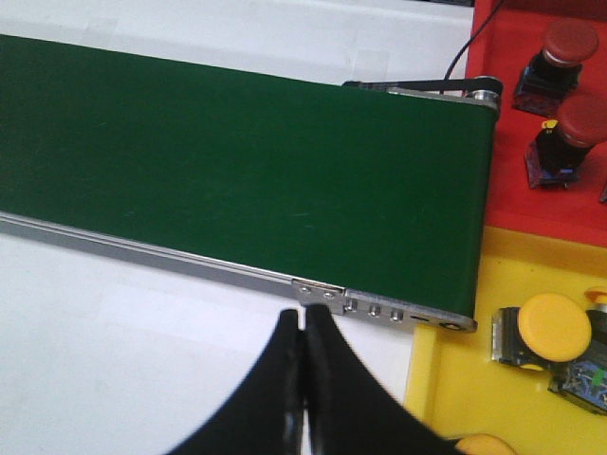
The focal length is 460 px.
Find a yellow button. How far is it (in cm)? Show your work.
Location: (555, 329)
Edge pixels: (531, 349), (576, 305)
Size in the image = √((576 − 531)² + (349 − 305)²) = 63 px
Actual size ≈ 3.6 cm
Depth = focal length × actual size / size in the image = 460 × 3.6 / 63 = 26.3 cm
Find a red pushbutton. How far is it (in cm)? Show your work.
Location: (582, 113)
Edge pixels: (581, 94), (581, 143)
Size in the image = 143 − 94 = 49 px
Actual size ≈ 3.4 cm
Depth = focal length × actual size / size in the image = 460 × 3.4 / 49 = 31.9 cm
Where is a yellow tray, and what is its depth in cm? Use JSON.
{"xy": [462, 392], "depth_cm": 31.9}
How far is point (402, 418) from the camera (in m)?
0.069
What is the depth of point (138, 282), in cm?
37.6
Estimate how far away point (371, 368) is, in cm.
33.5
